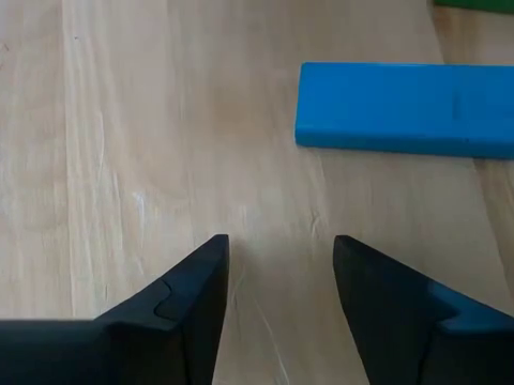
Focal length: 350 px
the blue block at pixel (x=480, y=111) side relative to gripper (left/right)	Right.
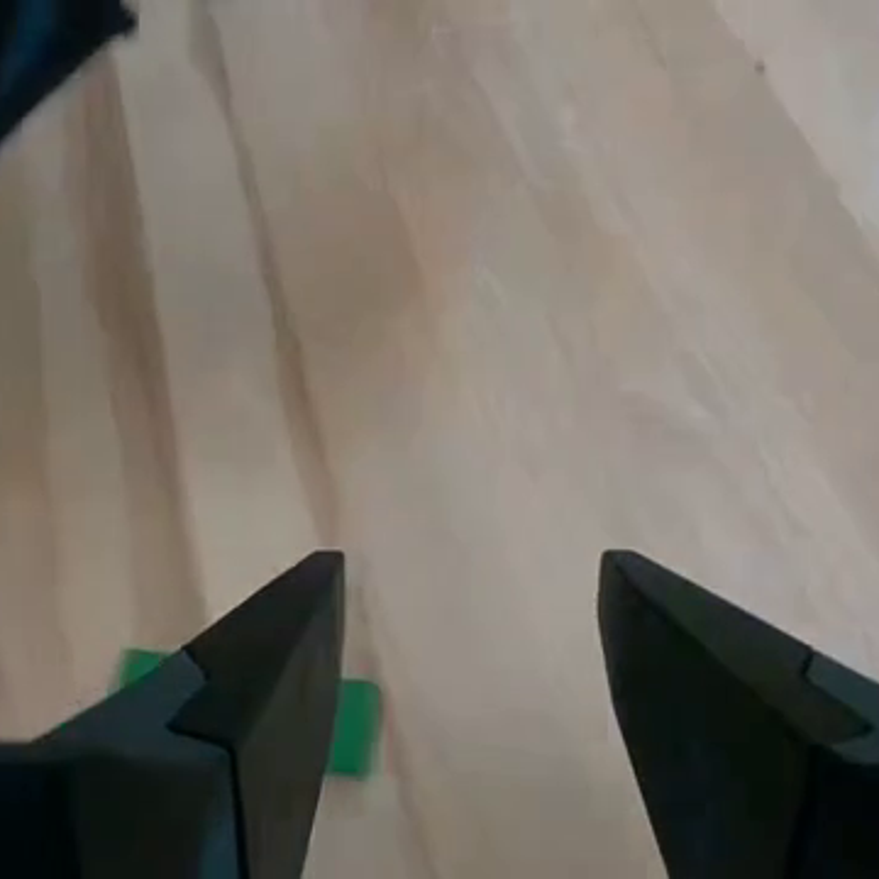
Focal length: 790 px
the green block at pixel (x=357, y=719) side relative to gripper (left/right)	Left.
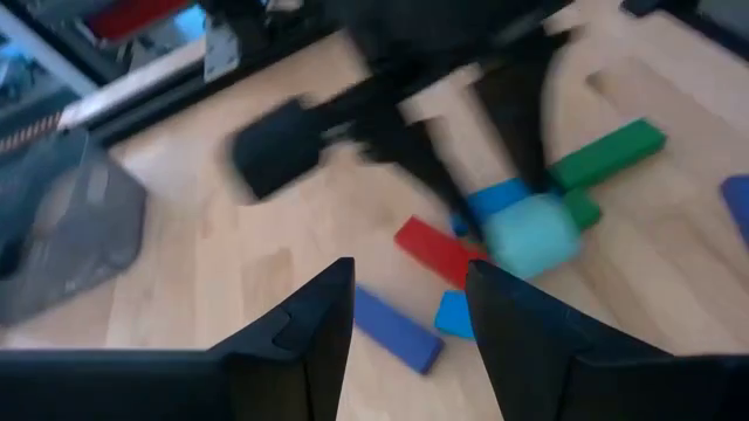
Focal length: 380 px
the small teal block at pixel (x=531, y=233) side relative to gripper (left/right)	Right.
